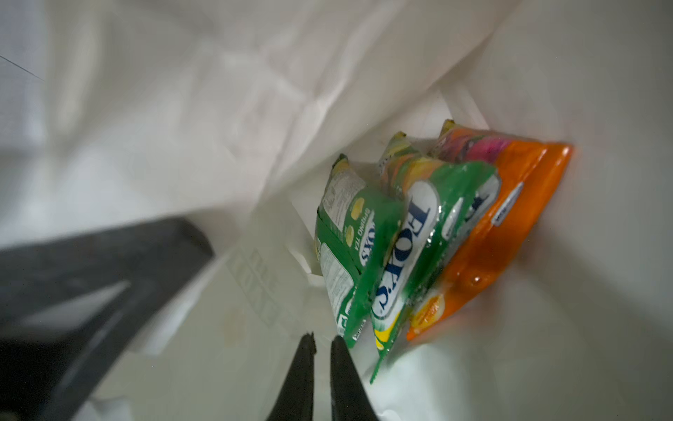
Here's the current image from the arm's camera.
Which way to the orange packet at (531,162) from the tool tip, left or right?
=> Right
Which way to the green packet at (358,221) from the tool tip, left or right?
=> Right
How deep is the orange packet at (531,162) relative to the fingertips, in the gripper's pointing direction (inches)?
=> 3.1 in
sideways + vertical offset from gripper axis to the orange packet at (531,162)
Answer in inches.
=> Right by 5.2 in / up by 1.8 in
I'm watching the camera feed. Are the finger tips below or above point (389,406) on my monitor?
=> Above
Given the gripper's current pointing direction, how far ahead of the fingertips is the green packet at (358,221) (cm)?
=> 11.1 cm
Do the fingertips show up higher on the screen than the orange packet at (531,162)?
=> No
